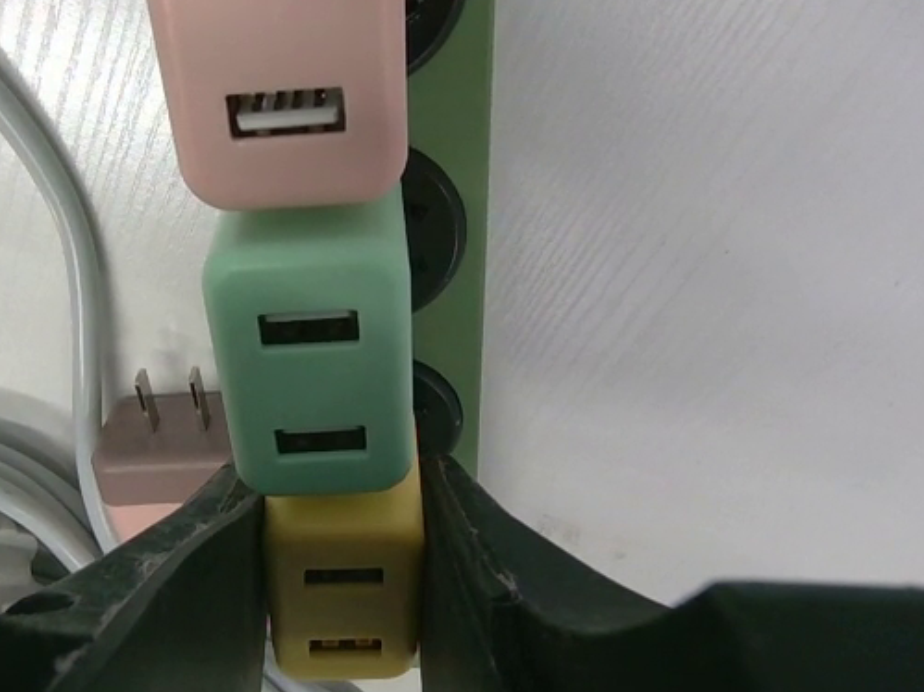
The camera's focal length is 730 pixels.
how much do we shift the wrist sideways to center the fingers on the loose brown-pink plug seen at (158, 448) left by 0.045 m
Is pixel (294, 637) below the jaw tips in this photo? yep
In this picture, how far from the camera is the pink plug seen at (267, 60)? approximately 0.074 m
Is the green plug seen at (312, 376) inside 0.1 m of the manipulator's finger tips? yep
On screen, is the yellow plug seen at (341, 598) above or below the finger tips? below
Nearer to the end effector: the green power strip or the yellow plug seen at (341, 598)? the yellow plug
